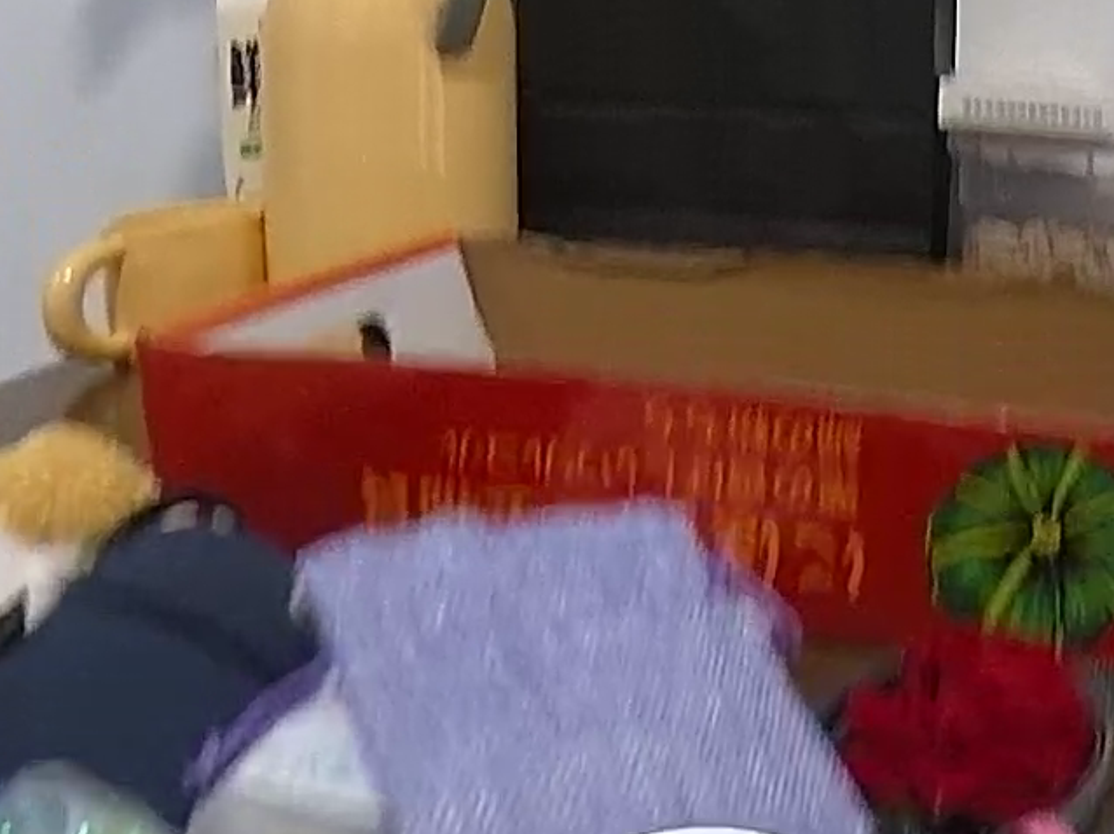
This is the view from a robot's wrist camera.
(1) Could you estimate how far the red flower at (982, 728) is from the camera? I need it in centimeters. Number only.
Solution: 26.3
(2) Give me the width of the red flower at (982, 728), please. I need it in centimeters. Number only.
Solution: 5.3
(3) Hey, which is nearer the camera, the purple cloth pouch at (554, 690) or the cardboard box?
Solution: purple cloth pouch
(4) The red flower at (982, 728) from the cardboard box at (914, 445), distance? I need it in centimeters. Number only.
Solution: 9.4
